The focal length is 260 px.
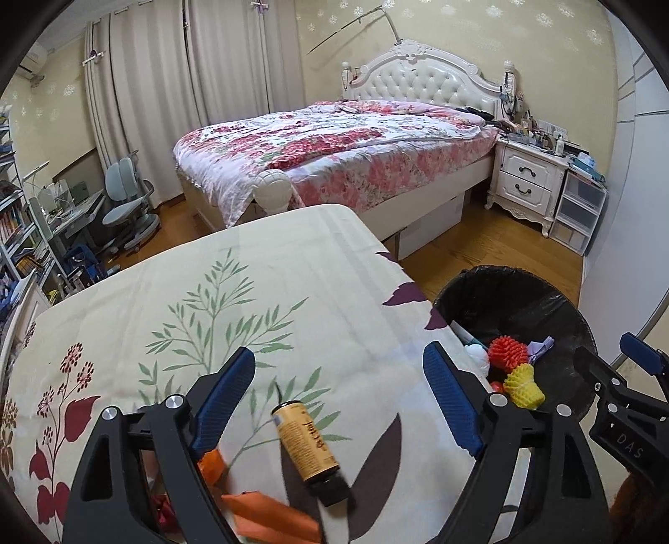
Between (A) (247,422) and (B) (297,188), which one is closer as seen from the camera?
(A) (247,422)

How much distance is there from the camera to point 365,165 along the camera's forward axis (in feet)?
2.406

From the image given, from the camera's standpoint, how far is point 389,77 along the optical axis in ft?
6.230

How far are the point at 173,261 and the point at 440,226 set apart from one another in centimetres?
136.3

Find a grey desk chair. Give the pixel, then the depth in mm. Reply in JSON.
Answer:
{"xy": [125, 201], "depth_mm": 1716}

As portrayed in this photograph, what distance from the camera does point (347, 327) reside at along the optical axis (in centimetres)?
21.8

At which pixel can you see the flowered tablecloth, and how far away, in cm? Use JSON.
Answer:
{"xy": [234, 293], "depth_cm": 25.9}

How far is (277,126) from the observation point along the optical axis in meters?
1.196

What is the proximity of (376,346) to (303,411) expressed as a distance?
0.268 ft

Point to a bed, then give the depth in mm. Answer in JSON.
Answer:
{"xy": [334, 147], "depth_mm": 704}

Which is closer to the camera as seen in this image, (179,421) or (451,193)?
(179,421)

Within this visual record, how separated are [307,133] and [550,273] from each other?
4.790ft

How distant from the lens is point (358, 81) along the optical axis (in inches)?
86.59

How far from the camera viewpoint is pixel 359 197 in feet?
2.594

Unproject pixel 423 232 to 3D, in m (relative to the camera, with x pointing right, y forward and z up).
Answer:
(0.458, 1.280, 0.255)

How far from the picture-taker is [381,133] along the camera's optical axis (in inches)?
33.46

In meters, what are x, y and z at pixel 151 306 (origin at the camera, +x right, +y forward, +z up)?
(-0.227, 0.254, -0.031)

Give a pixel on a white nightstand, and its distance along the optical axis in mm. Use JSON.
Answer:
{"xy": [529, 182], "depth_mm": 1263}

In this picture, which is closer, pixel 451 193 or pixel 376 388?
pixel 376 388

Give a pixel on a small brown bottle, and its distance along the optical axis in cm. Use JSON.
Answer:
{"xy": [307, 448], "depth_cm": 12.5}

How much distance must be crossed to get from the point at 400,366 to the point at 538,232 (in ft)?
6.230

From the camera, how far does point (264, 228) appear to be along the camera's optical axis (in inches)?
14.04
